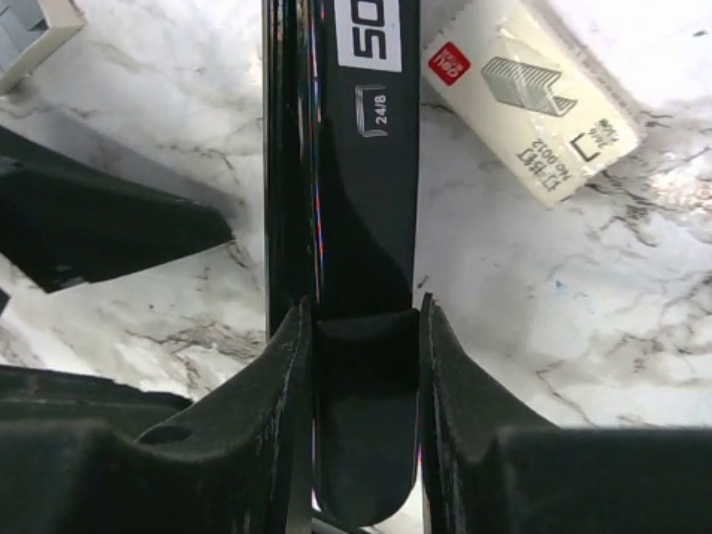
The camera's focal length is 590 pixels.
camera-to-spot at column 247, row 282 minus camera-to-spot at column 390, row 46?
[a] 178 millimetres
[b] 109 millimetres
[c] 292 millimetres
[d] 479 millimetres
b
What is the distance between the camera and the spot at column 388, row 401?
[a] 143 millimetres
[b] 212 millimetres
a
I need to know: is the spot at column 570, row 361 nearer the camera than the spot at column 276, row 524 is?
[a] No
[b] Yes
a
